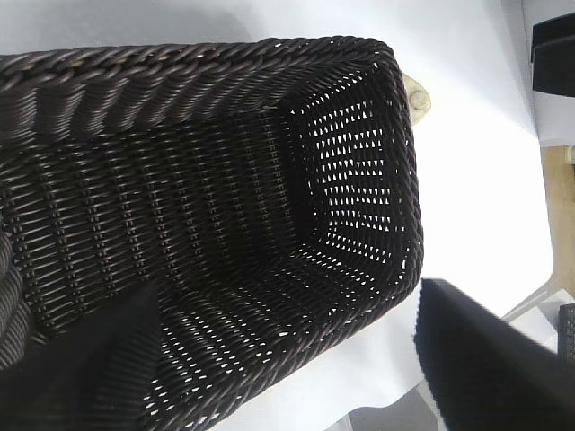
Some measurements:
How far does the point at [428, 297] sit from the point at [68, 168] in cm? Around 25.2 centimeters.
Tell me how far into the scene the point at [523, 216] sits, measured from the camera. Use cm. Around 67.2 centimeters.
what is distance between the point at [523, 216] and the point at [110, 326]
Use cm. Around 68.7 centimeters.
